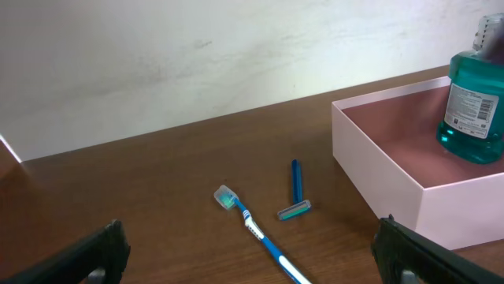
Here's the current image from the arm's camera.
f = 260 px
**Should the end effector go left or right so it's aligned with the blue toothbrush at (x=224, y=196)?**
left

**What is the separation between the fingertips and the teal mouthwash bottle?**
14.2 inches

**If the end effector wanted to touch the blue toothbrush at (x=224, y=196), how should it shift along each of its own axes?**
left: 1.5 inches, down: 6.0 inches, forward: 8.5 inches

